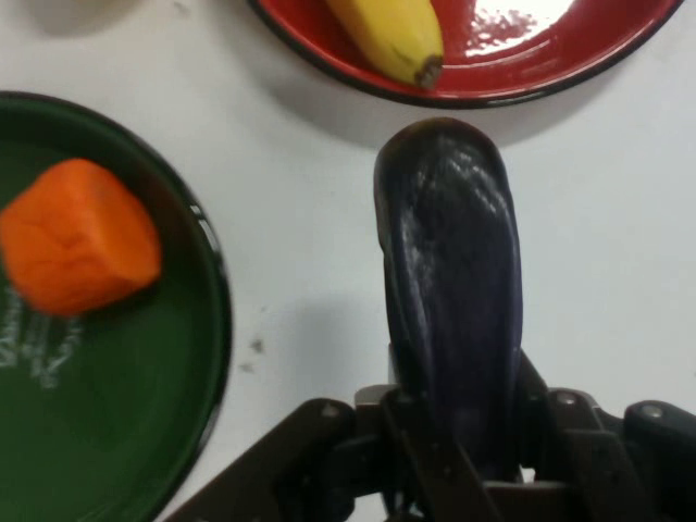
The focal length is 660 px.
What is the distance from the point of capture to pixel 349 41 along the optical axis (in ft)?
1.047

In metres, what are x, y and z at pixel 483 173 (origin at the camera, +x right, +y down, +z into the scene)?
(0.032, -0.021, 0.157)

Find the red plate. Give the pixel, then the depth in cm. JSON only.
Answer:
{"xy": [545, 65], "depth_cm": 31.8}

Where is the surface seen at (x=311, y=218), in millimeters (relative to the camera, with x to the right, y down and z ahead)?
(-19, -21, 328)

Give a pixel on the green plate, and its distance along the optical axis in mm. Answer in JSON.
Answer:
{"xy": [164, 382], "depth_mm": 309}

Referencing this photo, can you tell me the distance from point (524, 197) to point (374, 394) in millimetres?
204

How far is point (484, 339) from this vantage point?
6.03 inches

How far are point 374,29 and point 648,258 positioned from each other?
0.172 meters

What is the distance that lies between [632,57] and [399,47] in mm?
128

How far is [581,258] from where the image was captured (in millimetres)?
325

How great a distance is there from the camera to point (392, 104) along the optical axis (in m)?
0.334

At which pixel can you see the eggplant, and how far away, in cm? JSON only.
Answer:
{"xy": [450, 294], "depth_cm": 15.3}

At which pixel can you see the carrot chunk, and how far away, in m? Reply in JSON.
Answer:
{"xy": [76, 249], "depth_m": 0.272}

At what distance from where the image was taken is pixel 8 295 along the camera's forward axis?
0.316 metres

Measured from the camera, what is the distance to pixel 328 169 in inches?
13.01

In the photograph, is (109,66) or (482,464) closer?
(482,464)

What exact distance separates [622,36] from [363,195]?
0.141 m

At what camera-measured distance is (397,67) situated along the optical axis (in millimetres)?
299

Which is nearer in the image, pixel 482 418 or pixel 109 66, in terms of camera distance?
pixel 482 418

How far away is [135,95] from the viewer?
1.098ft
